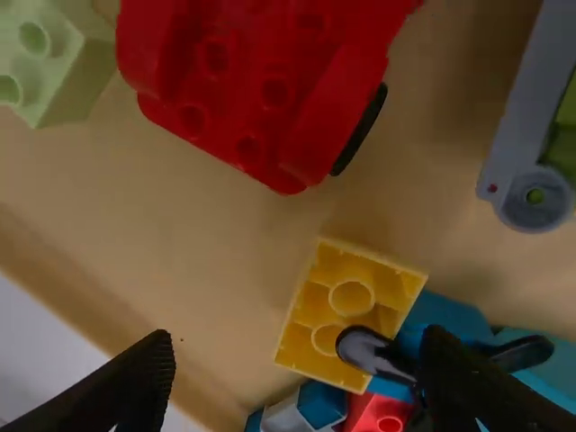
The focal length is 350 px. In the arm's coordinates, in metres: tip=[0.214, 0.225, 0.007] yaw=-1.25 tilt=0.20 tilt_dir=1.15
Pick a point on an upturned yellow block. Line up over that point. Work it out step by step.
Upturned yellow block: at (306, 328)
Where the gripper would land: (304, 317)
Error right in the image ≈ 0.000 m
Error up in the image ≈ -0.006 m
Image right, in the arm's axes = (cos(yaw), sin(yaw)) = (cos(-1.25), sin(-1.25)) = (0.315, -0.949)
Image up, in the arm's axes = (-sin(yaw), cos(yaw)) = (0.949, 0.315)
Move = error right × image right + error up × image up = 0.000 × (0.315, -0.949) + (-0.006) × (0.949, 0.315) = (-0.006, -0.002) m
Target = tip + move = (0.214, 0.225) + (-0.006, -0.002) = (0.208, 0.223) m
Length of the move = √((-0.006)² + (-0.002)²) = 0.006 m
Already lined up (within 0.02 m)? 0.006 < 0.02, so yes
